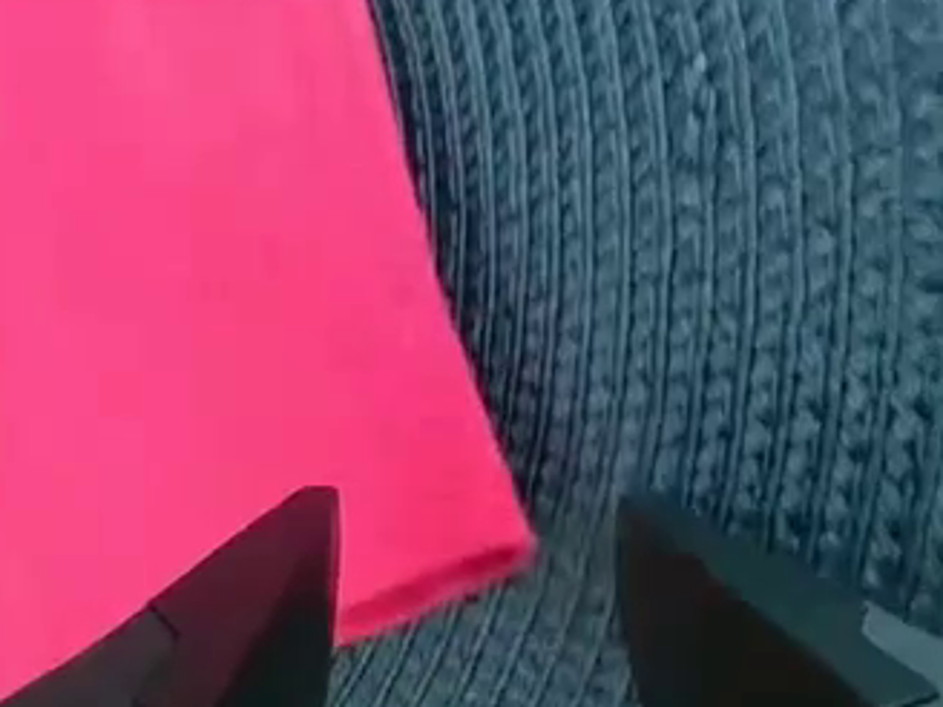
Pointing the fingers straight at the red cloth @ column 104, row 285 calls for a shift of 2.7 inches to the left and 0.4 inches up.
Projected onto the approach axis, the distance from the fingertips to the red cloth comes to 3.0 inches.
